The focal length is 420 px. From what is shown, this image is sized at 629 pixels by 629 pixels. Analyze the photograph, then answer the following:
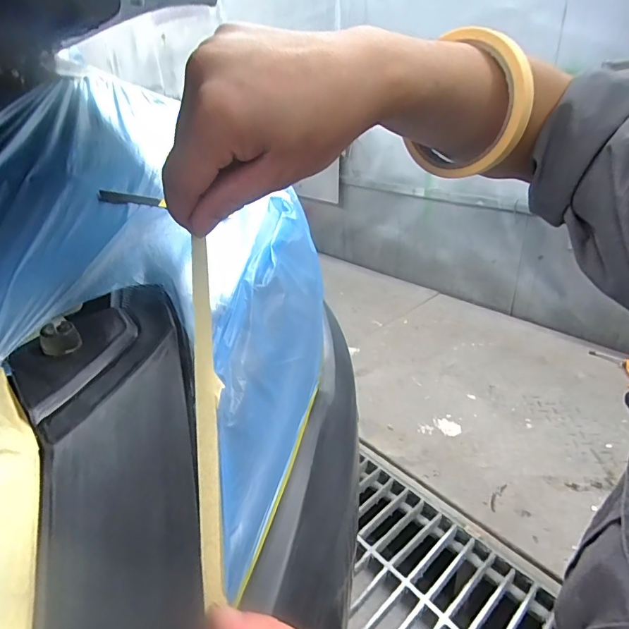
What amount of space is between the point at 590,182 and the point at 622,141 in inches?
1.16

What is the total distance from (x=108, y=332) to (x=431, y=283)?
159.3cm

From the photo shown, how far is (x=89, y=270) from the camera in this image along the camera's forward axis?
0.261m

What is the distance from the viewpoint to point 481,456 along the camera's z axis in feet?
3.335

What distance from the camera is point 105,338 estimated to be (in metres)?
0.228

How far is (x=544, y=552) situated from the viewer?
0.802 m

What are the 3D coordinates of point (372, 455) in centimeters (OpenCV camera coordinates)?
(14.2, 34.5, 103.0)

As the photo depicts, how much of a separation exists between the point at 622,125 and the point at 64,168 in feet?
1.412

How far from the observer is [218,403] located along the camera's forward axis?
24.1 cm

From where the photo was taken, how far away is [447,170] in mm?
320

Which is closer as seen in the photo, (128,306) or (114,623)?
(114,623)

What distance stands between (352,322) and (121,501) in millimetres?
1324

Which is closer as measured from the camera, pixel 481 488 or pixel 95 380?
pixel 95 380

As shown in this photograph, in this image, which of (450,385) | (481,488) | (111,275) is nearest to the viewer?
(111,275)

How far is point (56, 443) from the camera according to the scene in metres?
0.173

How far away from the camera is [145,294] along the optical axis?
0.866ft

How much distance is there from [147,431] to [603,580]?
23.7 centimetres

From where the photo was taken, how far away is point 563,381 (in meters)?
1.255

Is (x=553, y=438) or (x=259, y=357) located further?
(x=553, y=438)

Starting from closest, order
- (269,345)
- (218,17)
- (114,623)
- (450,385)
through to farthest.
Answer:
(114,623) < (269,345) < (450,385) < (218,17)

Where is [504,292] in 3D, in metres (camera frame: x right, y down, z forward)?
(0.682, -0.077, 1.514)

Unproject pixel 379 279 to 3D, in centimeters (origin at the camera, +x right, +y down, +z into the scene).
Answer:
(27.2, -14.7, 177.8)

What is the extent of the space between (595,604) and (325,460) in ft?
0.610
